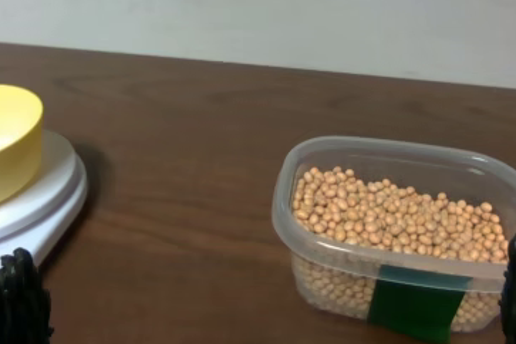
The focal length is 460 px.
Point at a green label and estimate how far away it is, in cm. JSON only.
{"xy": [412, 307], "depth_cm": 25.8}
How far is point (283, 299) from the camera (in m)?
0.30
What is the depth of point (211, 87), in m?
0.56
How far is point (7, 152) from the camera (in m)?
0.29
